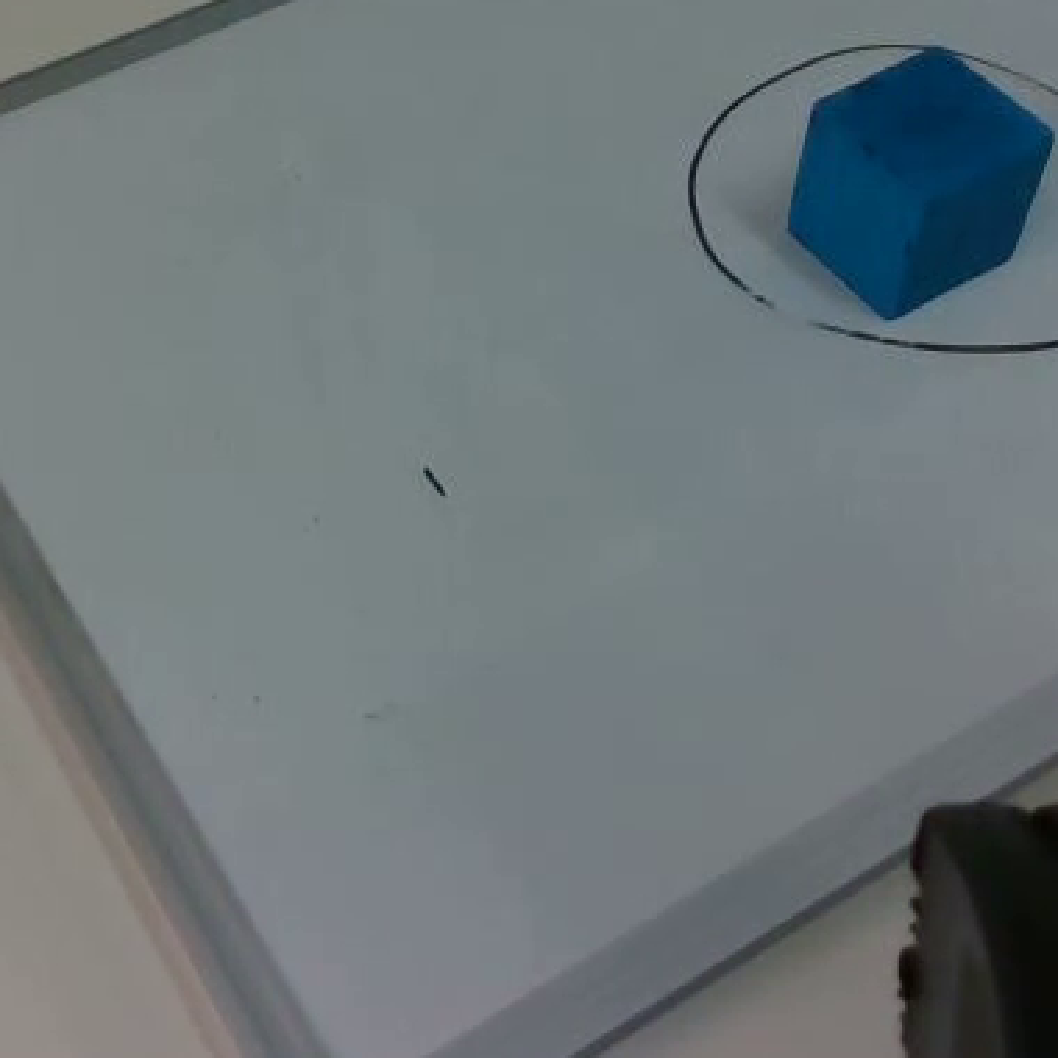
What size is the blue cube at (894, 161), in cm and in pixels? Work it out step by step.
Actual size: about 7.6 cm
Edge pixels: (823, 100), (1007, 258)
Size in the image = sqrt((1007 - 823)^2 + (258 - 100)^2) = 243 px
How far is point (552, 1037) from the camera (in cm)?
38.2
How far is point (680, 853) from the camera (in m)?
0.407
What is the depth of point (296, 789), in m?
0.424
